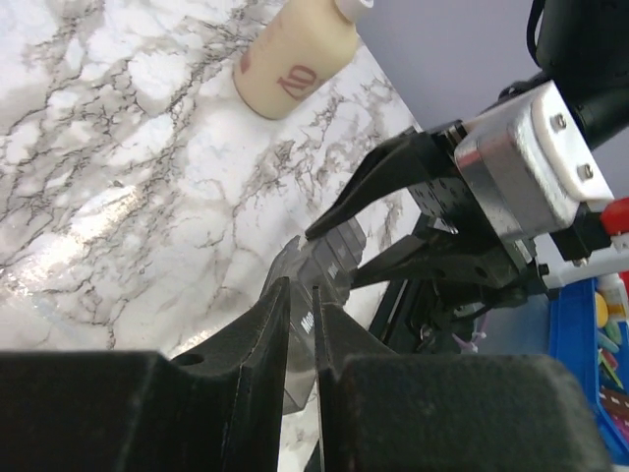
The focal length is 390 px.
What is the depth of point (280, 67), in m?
0.360
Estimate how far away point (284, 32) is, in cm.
34.1
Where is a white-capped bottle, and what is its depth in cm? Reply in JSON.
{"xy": [309, 41], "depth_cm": 33.5}
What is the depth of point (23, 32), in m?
0.279
